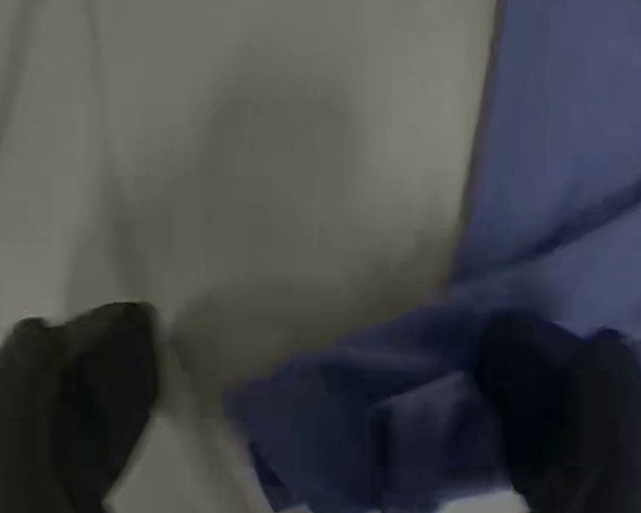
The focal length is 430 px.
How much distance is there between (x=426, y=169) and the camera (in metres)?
0.128

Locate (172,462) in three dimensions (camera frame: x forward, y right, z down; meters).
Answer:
(0.114, -0.041, 0.062)

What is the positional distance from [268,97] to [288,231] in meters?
0.044

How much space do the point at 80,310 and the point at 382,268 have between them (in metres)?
0.090

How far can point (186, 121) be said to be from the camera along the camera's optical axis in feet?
0.416

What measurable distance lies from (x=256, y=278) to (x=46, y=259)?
68 mm

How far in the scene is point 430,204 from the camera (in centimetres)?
12.7

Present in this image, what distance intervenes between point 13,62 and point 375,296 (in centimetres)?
15.9

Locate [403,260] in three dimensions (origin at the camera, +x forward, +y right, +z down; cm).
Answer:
(12.4, 2.4, 0.2)

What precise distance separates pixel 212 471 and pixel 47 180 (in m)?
0.103

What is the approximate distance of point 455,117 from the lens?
0.131 metres

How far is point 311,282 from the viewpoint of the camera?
4.81 inches

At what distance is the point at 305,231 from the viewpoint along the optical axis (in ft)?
0.407

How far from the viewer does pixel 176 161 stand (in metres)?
0.125

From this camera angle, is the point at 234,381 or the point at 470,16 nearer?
the point at 234,381

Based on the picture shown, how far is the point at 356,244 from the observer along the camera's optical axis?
0.124m

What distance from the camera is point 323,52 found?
133 mm

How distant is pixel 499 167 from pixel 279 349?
88 millimetres

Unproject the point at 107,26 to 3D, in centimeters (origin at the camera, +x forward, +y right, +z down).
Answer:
(13.1, -8.2, -8.1)
